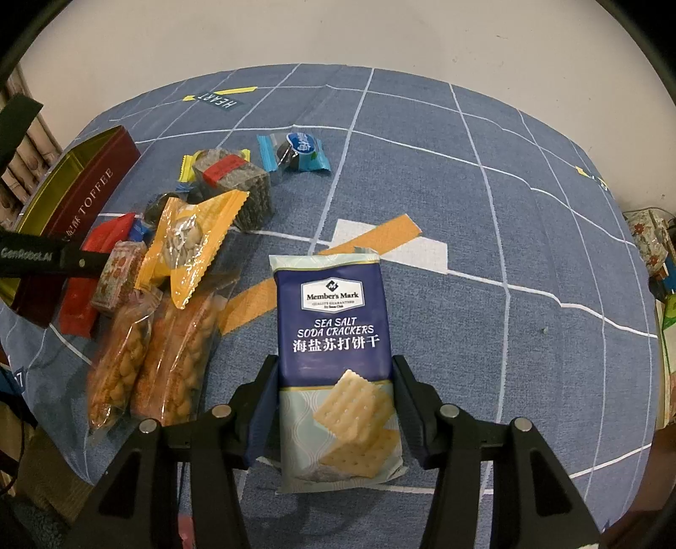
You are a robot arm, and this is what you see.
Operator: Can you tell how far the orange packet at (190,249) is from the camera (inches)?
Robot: Approx. 4.5in
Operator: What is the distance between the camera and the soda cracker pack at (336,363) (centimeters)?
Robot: Approx. 11.0cm
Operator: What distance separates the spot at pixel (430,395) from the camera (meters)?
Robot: Approx. 0.084m
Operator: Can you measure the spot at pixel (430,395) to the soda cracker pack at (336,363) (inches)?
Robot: Approx. 1.7in
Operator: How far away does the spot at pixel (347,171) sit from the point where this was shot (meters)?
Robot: Approx. 0.185m
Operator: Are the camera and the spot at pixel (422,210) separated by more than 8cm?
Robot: Yes
